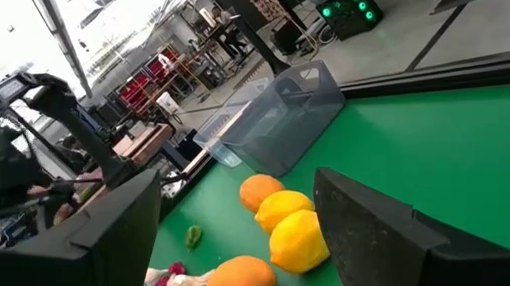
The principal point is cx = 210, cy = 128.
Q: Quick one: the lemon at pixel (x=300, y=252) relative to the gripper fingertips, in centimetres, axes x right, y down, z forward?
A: (7.7, 10.1, 19.9)
